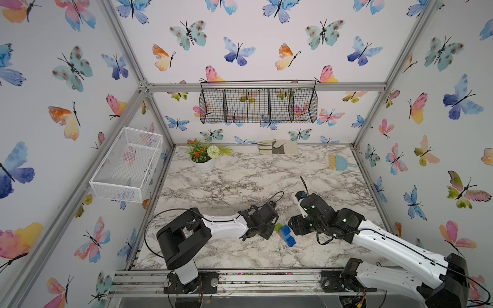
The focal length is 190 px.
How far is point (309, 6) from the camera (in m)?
0.729
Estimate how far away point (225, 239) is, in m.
0.865
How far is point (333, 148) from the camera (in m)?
1.219
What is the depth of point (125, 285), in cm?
75.6
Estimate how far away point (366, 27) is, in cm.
78.4
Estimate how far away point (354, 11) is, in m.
0.741
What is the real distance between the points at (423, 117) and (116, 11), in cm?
125.8
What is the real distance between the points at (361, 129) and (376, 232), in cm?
84.3
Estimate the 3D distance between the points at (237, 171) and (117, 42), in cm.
77.6
